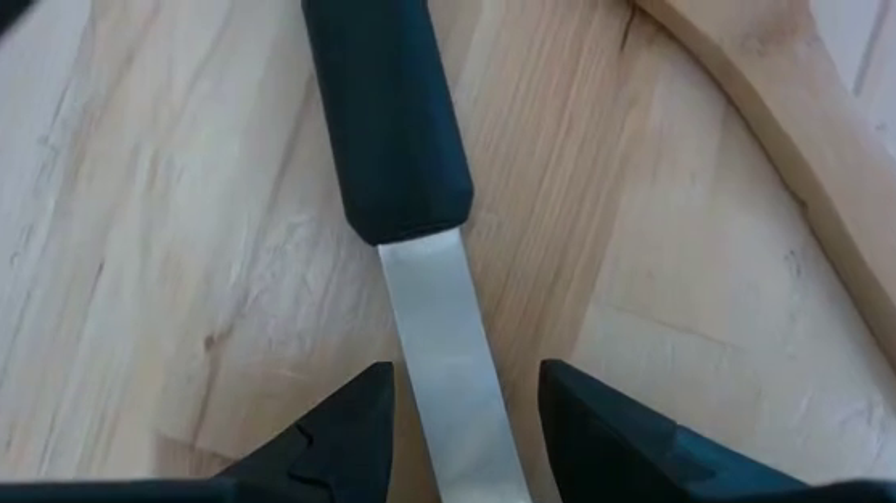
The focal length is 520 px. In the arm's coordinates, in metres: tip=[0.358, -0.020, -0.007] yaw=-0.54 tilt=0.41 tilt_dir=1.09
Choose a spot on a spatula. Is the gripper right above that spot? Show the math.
Spatula: at (419, 256)
Spot straight below the gripper: (471, 385)
Offset right in the picture ≈ -0.010 m
Offset up in the picture ≈ 0.027 m
Picture right, in the arm's axes = (cos(yaw), sin(yaw)) = (cos(-0.54), sin(-0.54)) = (0.858, -0.514)
Picture up, in the arm's axes = (-sin(yaw), cos(yaw)) = (0.514, 0.858)
Move = offset right * picture right + offset up * picture up = -0.010 * (0.858, -0.514) + 0.027 * (0.514, 0.858) = (0.005, 0.028) m
New position = tip + move = (0.358, -0.020) + (0.005, 0.028) = (0.363, 0.008) m
Length of the move = sqrt(0.005^2 + 0.028^2) = 0.028 m
Lined up (within 0.02 m)? 0.028 >= 0.02, so no
